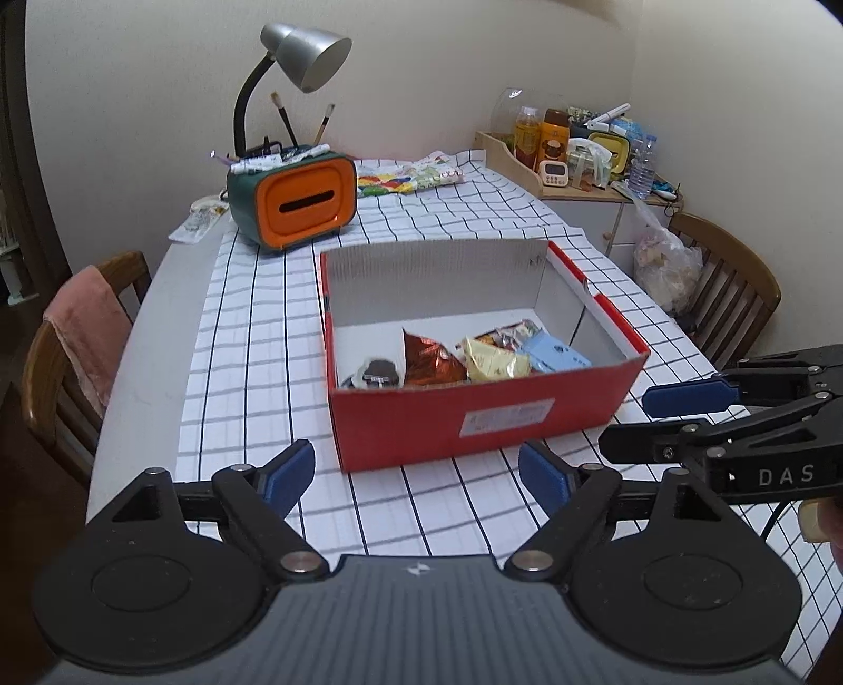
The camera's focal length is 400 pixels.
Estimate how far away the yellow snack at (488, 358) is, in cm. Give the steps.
Physical size ≈ 5.6 cm
Edges: (465, 361), (523, 355)
Size in pixels = √((523 − 465)² + (361 − 355)²) = 58 px
Distance = focal length × physical size / size in pixels = 400 × 5.6 / 58 = 38.6 cm
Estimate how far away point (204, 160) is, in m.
0.823
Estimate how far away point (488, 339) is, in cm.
42.2
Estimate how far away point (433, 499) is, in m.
0.323
